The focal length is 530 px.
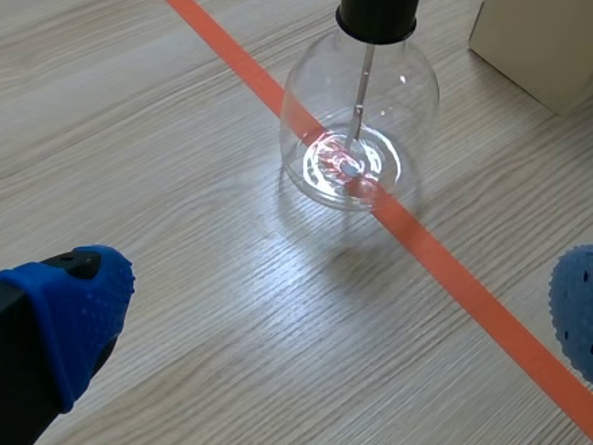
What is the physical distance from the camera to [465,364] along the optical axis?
28.9 cm

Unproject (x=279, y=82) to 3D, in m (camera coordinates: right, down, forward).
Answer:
(-0.013, -0.105, 0.407)

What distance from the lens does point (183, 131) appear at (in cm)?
37.9

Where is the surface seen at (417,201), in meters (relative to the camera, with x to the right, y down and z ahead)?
(0.079, -0.014, 0.349)

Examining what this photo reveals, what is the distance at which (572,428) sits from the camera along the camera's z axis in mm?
271

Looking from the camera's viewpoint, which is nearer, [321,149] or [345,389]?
[345,389]

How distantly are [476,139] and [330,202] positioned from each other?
124mm

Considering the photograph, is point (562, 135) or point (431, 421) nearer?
point (431, 421)

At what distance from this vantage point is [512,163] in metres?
0.367

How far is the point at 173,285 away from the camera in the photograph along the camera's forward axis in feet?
1.031

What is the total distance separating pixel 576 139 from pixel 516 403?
0.205 metres

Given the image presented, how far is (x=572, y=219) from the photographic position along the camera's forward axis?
0.343m

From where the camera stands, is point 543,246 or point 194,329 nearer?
point 194,329

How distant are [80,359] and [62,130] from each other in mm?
326

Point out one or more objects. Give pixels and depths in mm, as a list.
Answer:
- flask [360, 115]: 286 mm

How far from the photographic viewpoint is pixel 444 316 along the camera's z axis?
30.5 cm

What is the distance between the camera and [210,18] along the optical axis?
44.8 centimetres

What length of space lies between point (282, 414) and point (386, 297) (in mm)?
91
